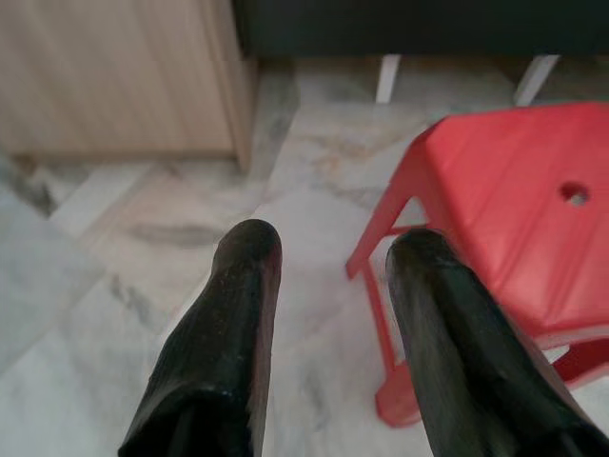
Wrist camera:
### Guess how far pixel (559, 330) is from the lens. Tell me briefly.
The depth is 32.3cm.

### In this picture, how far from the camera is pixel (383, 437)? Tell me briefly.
It's about 65.4cm away.

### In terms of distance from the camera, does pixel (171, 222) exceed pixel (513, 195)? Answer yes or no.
Yes.

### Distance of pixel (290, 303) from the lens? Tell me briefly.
77.6cm or so.

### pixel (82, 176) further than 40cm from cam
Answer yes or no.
Yes.

